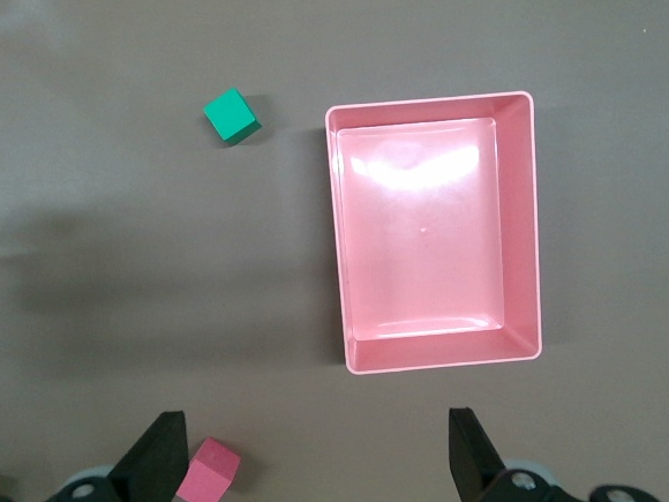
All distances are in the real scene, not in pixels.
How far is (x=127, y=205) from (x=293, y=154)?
0.796 ft

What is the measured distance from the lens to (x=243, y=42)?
1.960ft

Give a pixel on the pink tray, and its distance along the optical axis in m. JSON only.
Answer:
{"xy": [525, 222], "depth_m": 0.550}

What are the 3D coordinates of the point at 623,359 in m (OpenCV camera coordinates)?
(0.421, 0.158, 0.631)

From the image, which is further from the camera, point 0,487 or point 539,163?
point 0,487

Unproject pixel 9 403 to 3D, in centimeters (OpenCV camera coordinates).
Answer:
(-47.7, 22.4, 66.3)

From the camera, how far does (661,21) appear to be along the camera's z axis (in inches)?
22.75

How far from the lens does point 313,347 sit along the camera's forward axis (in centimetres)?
64.3

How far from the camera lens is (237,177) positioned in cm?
61.9

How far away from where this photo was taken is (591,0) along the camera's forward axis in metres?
0.578

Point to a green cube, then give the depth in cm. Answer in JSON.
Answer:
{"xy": [232, 117], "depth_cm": 56.2}

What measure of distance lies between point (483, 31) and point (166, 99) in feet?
1.429

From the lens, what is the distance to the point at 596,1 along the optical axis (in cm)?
57.8

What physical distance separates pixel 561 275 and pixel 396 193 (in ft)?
0.861

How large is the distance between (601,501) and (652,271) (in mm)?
655

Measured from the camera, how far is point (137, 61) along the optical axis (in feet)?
1.983

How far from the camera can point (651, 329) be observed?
625mm

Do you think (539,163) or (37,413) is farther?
(37,413)
